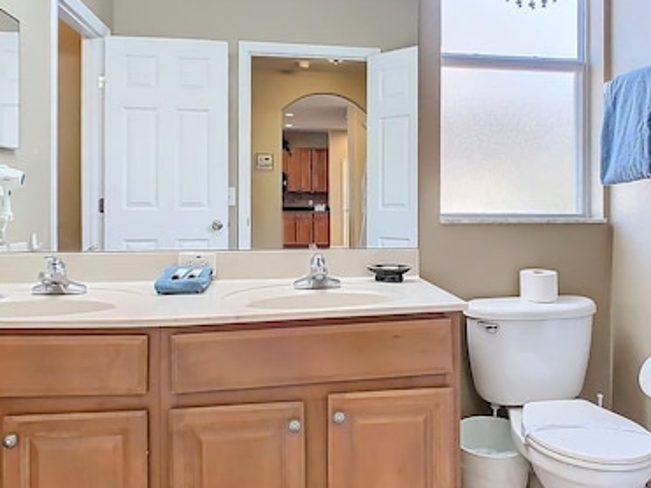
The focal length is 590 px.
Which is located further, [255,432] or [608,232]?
[608,232]

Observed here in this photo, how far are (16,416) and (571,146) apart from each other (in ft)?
6.88

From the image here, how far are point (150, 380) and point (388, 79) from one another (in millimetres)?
1284

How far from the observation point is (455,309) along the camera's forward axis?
1615 mm

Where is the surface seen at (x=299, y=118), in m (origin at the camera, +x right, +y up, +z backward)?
(-0.09, 0.45, -2.08)

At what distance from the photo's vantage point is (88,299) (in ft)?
6.06

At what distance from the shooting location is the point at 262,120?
2.08 m

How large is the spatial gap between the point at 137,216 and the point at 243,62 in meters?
0.65

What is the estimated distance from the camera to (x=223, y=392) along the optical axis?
1549 mm

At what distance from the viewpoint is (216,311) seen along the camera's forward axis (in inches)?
61.4

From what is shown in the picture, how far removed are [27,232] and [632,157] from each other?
2.04 metres

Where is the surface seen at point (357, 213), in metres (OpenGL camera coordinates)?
(0.12, 0.12, -2.13)

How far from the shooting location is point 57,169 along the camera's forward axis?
206 centimetres

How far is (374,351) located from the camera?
1.59 metres

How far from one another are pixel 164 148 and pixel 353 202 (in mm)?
692

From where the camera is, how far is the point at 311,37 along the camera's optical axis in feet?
6.77

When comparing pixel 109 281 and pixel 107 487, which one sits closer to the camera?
pixel 107 487

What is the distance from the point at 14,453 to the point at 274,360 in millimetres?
659

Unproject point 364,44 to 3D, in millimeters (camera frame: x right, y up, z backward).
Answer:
(143, 723, -2077)

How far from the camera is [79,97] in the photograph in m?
2.06

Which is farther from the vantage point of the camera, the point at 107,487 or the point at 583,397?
the point at 583,397
